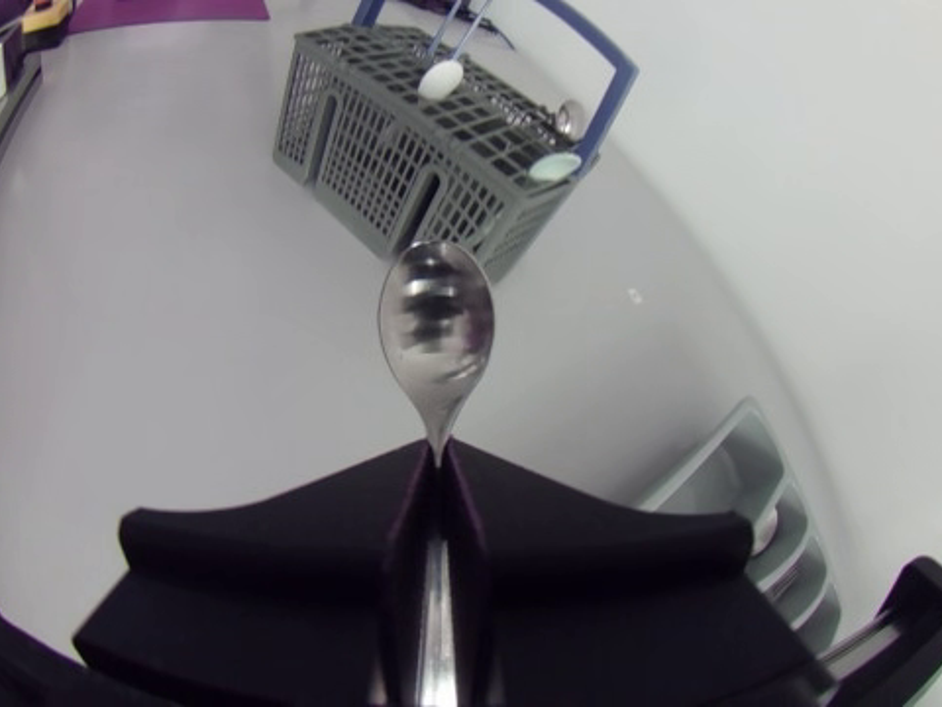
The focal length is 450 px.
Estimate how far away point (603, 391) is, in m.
0.352
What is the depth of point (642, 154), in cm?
68.7
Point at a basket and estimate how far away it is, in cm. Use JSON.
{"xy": [411, 163], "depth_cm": 26.9}
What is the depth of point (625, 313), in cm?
42.7
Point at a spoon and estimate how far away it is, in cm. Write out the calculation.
Position in the image: (436, 317)
Edge pixels: (385, 354), (489, 354)
Span in pixels = 489 - 385 = 104 px
Real span ≈ 2.3 cm
Depth = focal length · real span / span in pixels = 450 · 2.3 / 104 = 10.0 cm
